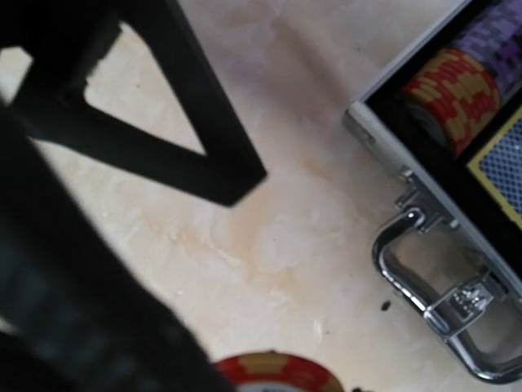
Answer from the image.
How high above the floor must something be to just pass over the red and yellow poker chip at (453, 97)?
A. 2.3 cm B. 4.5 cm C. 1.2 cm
B
